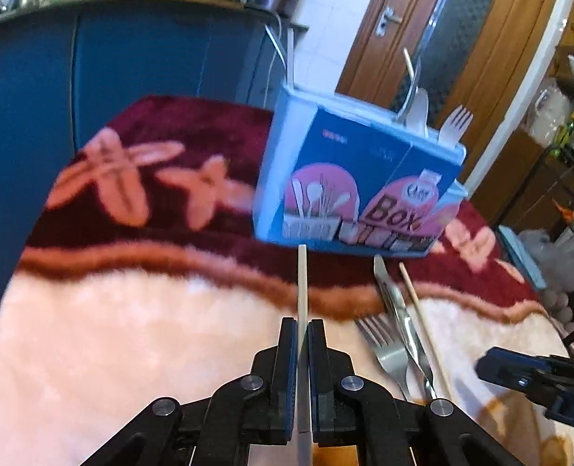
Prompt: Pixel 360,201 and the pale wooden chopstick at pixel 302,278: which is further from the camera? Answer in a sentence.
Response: Measured from the camera, the farther of pixel 360,201 and the pale wooden chopstick at pixel 302,278 is pixel 360,201.

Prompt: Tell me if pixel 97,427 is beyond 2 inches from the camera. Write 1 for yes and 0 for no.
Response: 1

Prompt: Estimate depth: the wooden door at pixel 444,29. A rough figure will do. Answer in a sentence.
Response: Seen from the camera, the wooden door at pixel 444,29 lies at a depth of 39 inches.

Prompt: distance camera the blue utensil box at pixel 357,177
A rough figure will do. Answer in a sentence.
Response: The estimated depth of the blue utensil box at pixel 357,177 from the camera is 7 inches.

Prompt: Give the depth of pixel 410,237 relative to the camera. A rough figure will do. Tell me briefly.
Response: Looking through the camera, pixel 410,237 is about 9 inches away.

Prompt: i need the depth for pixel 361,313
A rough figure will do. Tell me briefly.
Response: The depth of pixel 361,313 is 8 inches.

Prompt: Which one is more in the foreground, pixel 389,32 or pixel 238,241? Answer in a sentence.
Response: Comparing pixel 389,32 with pixel 238,241, the nearer to the camera is pixel 238,241.

